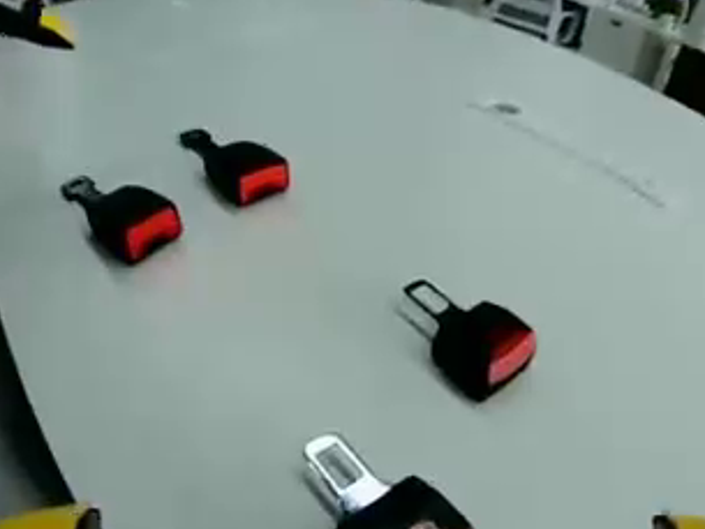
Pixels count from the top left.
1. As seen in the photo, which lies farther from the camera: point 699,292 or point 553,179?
point 553,179
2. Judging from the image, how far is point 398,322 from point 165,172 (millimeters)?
266
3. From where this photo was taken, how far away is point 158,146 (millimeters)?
463
